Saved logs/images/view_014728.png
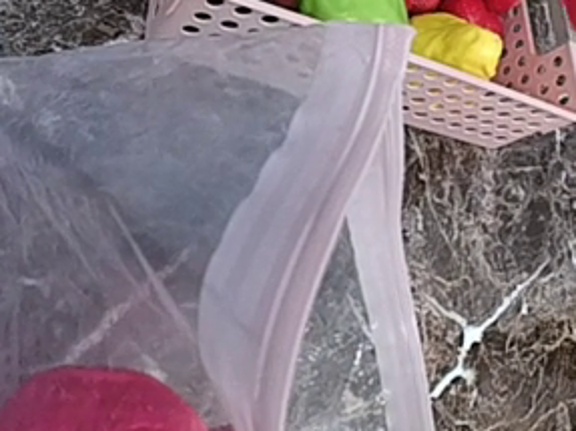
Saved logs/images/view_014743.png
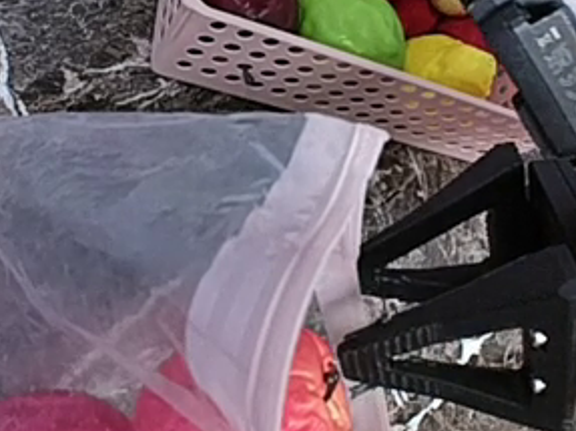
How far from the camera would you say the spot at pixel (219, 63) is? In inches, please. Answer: 14.4
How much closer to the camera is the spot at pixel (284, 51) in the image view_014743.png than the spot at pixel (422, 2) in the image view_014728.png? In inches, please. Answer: 3.3
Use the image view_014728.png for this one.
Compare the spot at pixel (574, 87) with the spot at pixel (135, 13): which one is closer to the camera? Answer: spot at pixel (135, 13)
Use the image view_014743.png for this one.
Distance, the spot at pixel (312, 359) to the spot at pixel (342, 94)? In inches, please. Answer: 9.0
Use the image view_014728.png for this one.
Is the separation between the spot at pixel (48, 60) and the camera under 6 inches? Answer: no
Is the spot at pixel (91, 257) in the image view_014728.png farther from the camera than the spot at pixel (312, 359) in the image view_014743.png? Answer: yes
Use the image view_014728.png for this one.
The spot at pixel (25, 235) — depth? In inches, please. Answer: 11.1
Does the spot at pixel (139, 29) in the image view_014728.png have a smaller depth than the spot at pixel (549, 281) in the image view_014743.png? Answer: no
